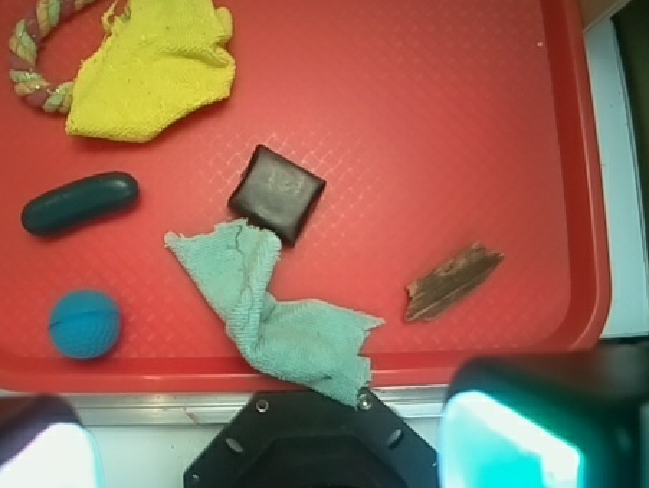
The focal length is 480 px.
[request] So which is further, point (639,136) or the yellow cloth @ (151,58)?
[reply] point (639,136)
[request] Point (536,161) is how far from the camera (m)? Digits only.
[reply] 0.317
[request] Estimate, in the real 3D scene, the distance from the yellow cloth @ (151,58) to point (639,136). Answer in m. Digits only.
[reply] 0.325
[request] Depth reading at point (124,144) (m)? Digits only.
[reply] 0.283
[request] Are the camera and point (230,305) separated by more than 0.4m? Yes or no?
[reply] No.
[request] Which of point (59,2) and point (610,98) is at the greater distance from the camera?
[reply] point (610,98)
